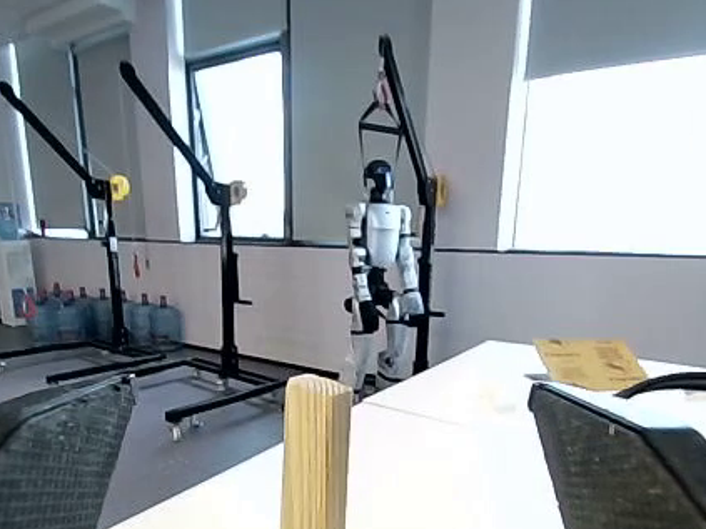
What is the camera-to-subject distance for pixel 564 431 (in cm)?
8.5

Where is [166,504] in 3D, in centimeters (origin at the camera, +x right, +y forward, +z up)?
(-19.9, 50.2, -25.4)

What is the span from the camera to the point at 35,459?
7.0 cm

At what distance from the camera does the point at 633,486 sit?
6.7 centimetres

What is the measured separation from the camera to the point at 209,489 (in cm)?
53.9

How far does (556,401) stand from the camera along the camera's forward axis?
0.290 feet

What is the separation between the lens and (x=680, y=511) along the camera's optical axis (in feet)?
0.194

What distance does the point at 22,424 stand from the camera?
0.234ft

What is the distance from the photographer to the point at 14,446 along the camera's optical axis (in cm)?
6.9

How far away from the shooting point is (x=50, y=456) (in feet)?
0.235
